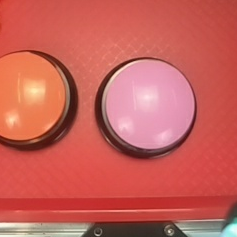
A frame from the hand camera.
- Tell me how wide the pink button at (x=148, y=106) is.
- 8.6 centimetres
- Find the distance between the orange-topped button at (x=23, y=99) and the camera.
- 27.6 centimetres
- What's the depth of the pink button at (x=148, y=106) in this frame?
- 27.8 centimetres
